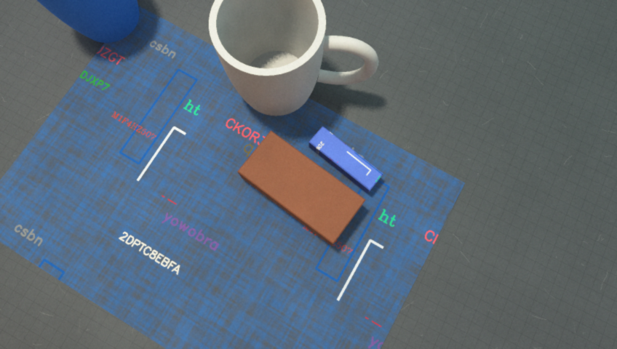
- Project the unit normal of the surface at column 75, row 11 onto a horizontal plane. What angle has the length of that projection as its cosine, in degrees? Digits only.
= 3
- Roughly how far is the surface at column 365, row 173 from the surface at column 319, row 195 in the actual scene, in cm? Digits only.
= 4
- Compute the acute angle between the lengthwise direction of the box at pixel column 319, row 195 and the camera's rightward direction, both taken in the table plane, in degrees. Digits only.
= 37
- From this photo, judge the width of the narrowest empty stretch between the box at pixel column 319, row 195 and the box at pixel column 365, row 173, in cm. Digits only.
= 1
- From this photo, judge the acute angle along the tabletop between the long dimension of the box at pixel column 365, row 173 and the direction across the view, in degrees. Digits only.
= 40
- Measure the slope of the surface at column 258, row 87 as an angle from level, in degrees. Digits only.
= 89
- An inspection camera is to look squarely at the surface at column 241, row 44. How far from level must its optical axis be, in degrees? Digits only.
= 6
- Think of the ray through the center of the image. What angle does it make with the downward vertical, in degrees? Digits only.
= 13
